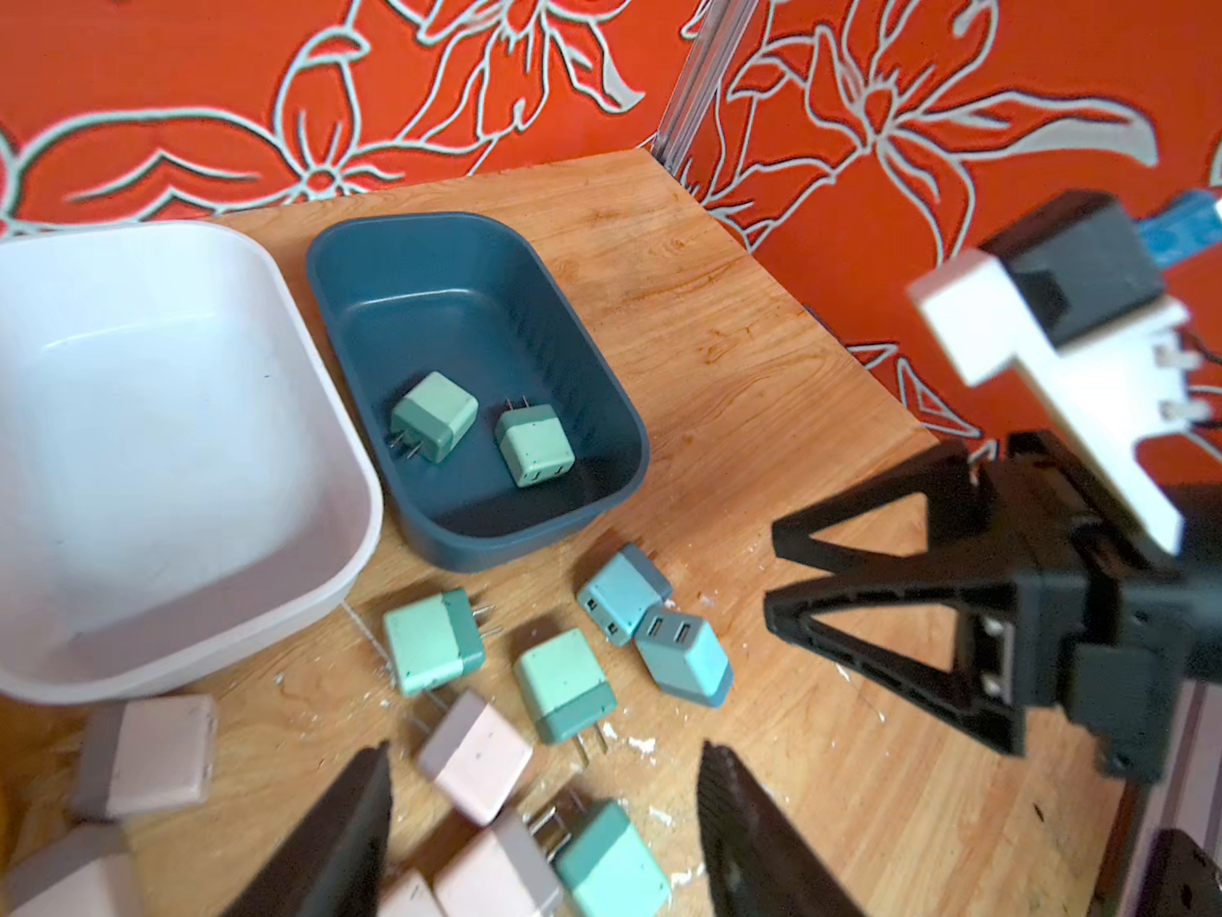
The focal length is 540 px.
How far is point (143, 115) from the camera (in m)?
0.372
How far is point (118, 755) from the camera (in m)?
0.222
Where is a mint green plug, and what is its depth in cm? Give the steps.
Location: (430, 415)
Edge pixels: (410, 447), (455, 384)
Apparent span = sqrt((455 - 410)^2 + (447 - 384)^2) = 77 px
Real span: about 5.0 cm
Depth = focal length * real span / apparent span = 540 * 5.0 / 77 = 35.1 cm
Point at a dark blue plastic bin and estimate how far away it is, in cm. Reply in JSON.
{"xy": [435, 292], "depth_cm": 43.9}
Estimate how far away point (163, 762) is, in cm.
22.5
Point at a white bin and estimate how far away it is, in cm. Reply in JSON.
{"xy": [157, 486], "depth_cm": 30.5}
